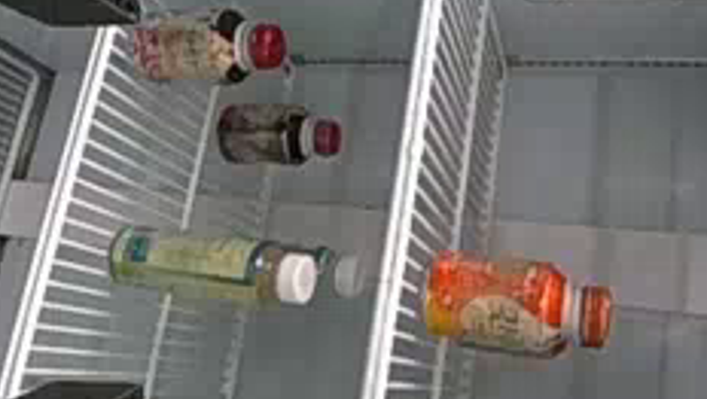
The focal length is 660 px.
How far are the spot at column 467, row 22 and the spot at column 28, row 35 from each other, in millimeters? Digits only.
683

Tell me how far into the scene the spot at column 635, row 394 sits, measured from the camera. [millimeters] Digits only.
674

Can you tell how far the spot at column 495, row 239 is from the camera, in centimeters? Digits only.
75.4

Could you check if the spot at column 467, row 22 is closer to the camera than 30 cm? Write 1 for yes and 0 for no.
0

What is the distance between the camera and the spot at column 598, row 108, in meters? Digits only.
0.766

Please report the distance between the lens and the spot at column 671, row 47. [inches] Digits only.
27.3

